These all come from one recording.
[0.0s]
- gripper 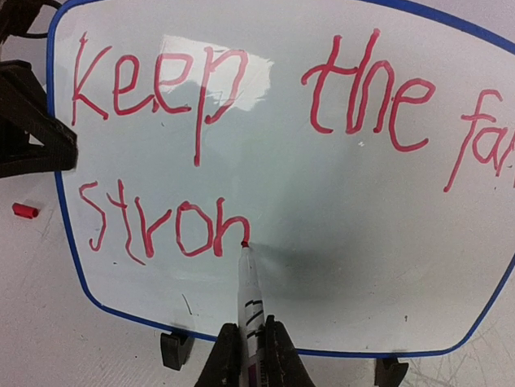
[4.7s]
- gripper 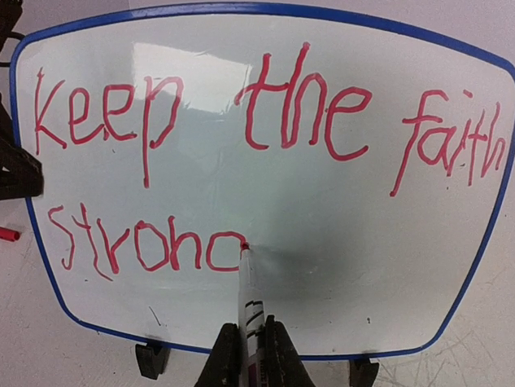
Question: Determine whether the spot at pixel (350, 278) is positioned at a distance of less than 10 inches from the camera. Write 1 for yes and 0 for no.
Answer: 1

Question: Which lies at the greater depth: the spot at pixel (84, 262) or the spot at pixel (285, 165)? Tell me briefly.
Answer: The spot at pixel (84, 262), by depth.

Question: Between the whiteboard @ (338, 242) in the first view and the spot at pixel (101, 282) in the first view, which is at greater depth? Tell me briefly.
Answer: the spot at pixel (101, 282) in the first view

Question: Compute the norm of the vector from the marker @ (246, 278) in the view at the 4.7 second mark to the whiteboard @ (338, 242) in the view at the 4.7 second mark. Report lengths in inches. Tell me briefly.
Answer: Around 2.0 inches.

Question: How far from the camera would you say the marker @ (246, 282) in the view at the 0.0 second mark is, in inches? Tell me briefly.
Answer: That's 4.5 inches.

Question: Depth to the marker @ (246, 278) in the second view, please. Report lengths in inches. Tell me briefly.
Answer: It's 4.6 inches away.

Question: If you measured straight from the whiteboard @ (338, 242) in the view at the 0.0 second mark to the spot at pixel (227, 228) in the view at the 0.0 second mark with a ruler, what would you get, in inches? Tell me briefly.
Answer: Estimated: 2.2 inches.

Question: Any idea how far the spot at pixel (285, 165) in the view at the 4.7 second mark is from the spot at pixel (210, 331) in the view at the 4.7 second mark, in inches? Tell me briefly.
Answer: It comes to 4.7 inches.

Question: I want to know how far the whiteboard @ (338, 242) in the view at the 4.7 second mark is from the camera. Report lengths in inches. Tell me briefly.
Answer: 5.4 inches, roughly.

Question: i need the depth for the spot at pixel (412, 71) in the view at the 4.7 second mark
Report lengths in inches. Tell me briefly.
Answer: 4.2 inches or so.

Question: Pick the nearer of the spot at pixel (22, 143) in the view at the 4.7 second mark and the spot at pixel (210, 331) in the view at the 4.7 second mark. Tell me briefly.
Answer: The spot at pixel (22, 143) in the view at the 4.7 second mark, it seems.

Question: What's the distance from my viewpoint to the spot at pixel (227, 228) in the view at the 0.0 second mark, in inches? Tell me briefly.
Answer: About 5.4 inches from the camera.

